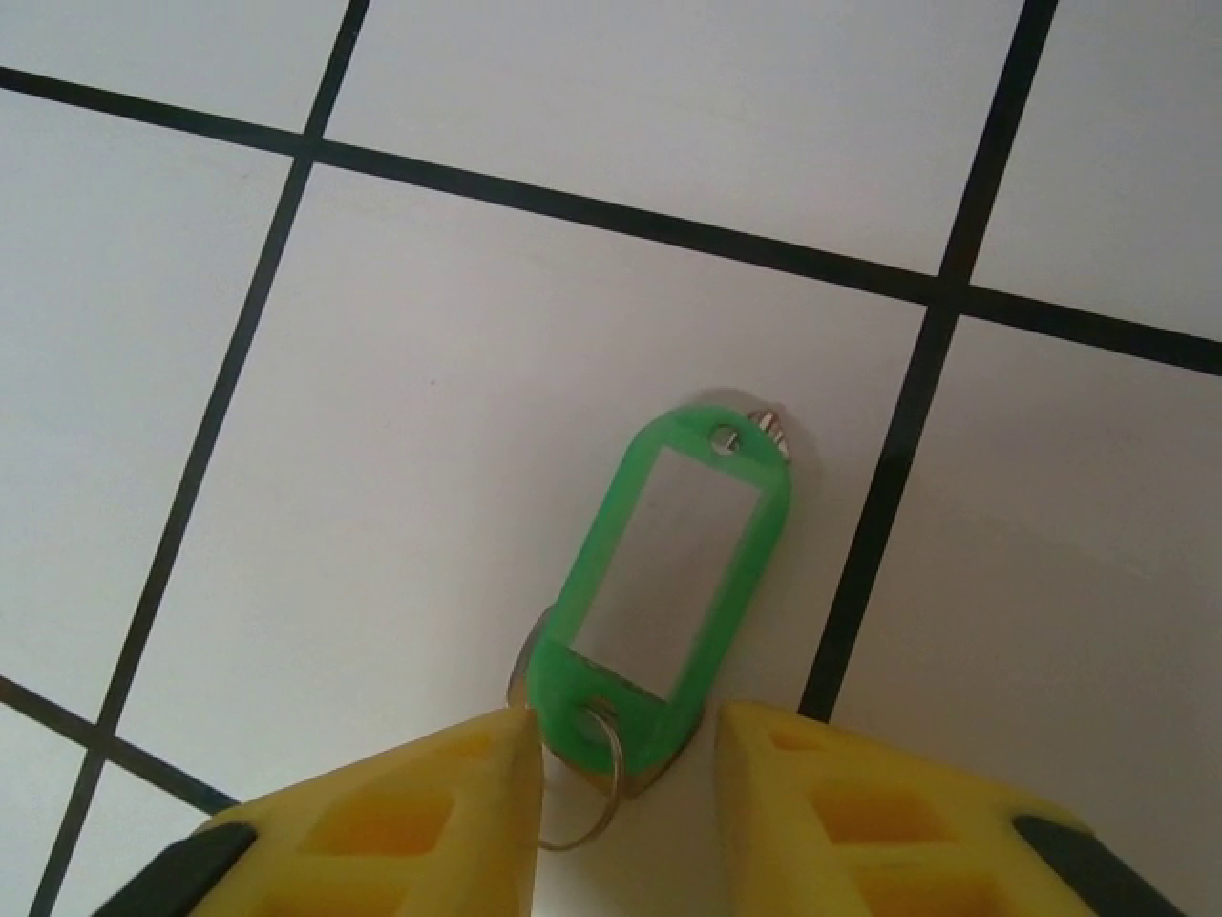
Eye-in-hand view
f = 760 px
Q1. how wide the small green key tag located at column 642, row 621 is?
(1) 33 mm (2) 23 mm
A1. (2)

